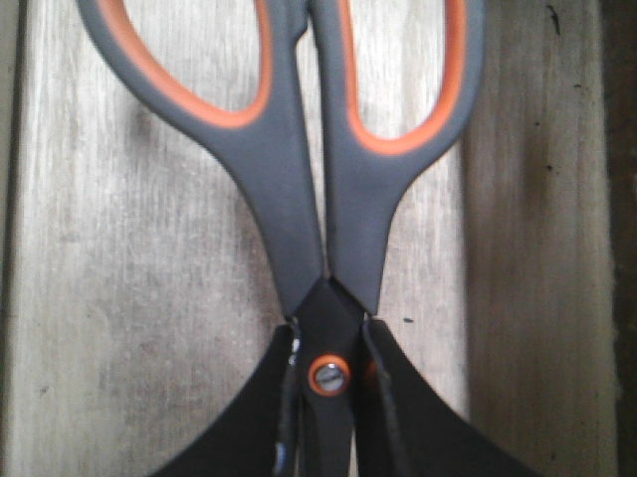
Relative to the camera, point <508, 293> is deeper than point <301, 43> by 0.03 m.
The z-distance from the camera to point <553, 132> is 0.20 m.
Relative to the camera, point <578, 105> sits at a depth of 0.20 m.
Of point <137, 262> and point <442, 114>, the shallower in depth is point <442, 114>.
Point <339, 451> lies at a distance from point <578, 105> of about 0.17 m.
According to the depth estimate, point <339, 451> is 0.11 m from the camera.
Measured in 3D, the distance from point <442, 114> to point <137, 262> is 0.10 m.
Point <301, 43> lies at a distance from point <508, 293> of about 0.12 m.
